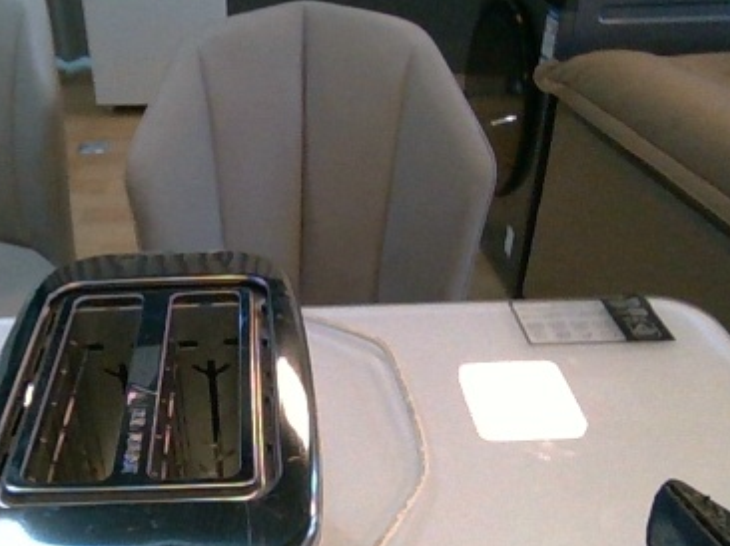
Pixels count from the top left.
Q1. How far do I need to slide sideways to line up with the toaster at (144, 515)?
A1. 5.0 cm left.

Q2. Wrist camera view: which way, up or down, to aim the gripper at the toaster at (144, 515)?
A2. Down.

Q3. How far in front of the tool tip does the toaster at (144, 515) sit along the tool axis, ignoring sideways offset?
A3. 14.5 cm.

